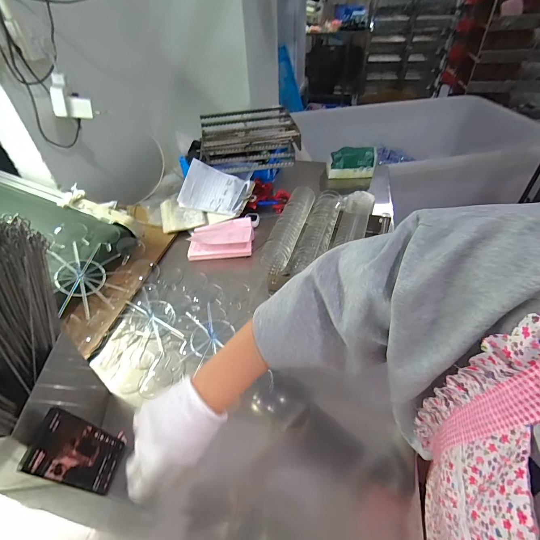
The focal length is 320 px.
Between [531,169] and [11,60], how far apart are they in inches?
88.32

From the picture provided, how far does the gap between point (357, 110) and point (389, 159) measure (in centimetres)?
37.8

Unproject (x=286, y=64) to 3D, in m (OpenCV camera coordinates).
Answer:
(0.123, -1.543, 2.393)

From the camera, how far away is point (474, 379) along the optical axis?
0.247 meters

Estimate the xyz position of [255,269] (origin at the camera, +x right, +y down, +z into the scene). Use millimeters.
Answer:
(-39, -2, 853)

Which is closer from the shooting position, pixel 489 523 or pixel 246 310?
pixel 489 523

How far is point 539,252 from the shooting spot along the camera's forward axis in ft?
0.645

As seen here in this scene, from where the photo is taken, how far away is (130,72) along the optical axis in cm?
122.0

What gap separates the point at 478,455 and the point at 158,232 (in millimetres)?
912

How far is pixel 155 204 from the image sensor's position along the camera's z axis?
1065mm

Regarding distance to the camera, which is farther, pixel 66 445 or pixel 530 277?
pixel 66 445

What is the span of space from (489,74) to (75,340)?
108.52 inches

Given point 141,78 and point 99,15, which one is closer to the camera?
point 99,15

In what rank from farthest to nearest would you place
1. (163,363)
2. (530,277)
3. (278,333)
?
1. (163,363)
2. (278,333)
3. (530,277)

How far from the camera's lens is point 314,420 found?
27.16 inches

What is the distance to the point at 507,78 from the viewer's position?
212.0cm

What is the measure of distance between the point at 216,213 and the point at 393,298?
0.814 metres

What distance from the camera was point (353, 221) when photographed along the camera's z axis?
3.062ft

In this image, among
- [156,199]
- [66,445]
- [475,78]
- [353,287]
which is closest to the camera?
[353,287]

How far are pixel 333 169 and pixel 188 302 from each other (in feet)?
2.366

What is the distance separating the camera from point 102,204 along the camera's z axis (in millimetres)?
1034

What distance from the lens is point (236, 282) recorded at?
0.809m

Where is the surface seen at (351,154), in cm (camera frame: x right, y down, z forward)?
(29.1, -41.4, 114.5)
